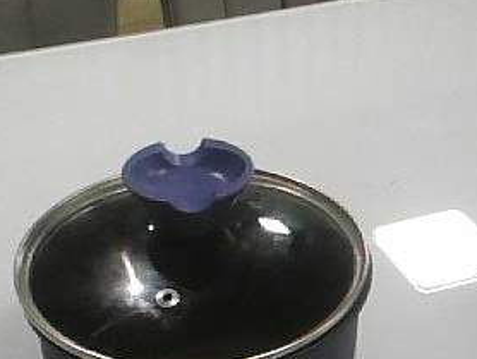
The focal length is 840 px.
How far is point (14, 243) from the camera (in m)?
0.58
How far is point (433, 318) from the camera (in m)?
0.49
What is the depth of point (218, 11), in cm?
131.8
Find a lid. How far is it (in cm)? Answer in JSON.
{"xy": [132, 280], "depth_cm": 39.1}
